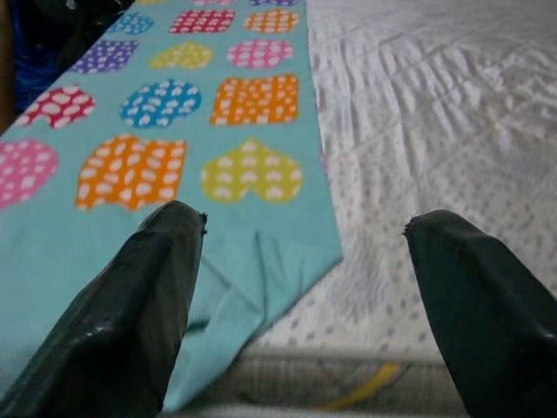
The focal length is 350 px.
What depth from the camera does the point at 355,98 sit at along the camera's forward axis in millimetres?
569

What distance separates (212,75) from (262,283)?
0.44 m

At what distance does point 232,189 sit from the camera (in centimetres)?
43.1

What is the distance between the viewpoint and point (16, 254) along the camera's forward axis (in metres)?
0.38

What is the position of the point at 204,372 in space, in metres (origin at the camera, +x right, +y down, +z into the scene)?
(-0.059, 0.134, 0.289)

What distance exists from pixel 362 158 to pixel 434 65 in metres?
0.30

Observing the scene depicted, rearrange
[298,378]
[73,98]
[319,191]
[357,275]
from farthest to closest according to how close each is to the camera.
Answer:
[73,98] > [319,191] > [357,275] > [298,378]

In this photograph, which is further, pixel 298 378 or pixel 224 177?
pixel 224 177

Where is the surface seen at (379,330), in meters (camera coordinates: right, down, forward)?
(0.090, 0.108, 0.312)

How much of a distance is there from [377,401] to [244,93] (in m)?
0.47

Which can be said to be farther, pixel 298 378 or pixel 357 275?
pixel 357 275

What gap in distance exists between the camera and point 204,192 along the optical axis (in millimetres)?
428

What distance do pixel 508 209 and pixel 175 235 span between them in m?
0.42

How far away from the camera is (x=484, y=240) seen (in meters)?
0.08

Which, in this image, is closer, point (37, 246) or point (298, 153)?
point (37, 246)

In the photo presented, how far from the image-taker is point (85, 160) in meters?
0.48

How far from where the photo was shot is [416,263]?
100 mm

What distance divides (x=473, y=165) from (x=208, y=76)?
0.45 m

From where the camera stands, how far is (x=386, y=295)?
1.094 ft

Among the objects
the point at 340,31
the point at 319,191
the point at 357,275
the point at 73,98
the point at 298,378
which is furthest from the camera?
the point at 340,31

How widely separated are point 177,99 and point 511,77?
558 mm

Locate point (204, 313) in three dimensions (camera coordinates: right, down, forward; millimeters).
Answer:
(-64, 92, 310)

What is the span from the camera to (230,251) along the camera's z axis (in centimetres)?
36.1
